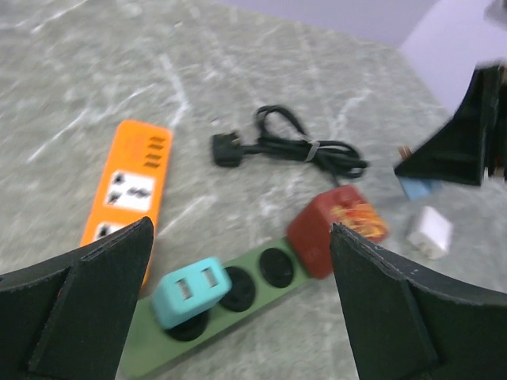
Would cropping away the left half of this picture keep the red plug at pixel x=342, y=205 in view?
yes
A rangefinder aimed at the white charger at pixel x=430, y=233 accidentally measured the pale blue plug at pixel x=191, y=289 instead. Is the resulting reading for the white charger at pixel x=430, y=233 too low or too high?
too low
If a radar at the camera scanned the scene, which of the pale blue plug at pixel x=191, y=289 or the white charger at pixel x=430, y=233 would give the longer echo delay?
the white charger
If I flick the white charger at pixel x=430, y=233 sideways toward whichever left-or-right border of the image is closest, does it go right or left?
right
If the red plug at pixel x=342, y=205 and the white charger at pixel x=430, y=233 traded places in a tray, with the red plug at pixel x=342, y=205 moving to where the white charger at pixel x=430, y=233 is, which way in the image would the red plug at pixel x=342, y=205 move, right or left?
right
A person stands in front of the camera, facing it. Which of their hands, left or right, is nearer to the orange power strip at pixel x=131, y=186?
right
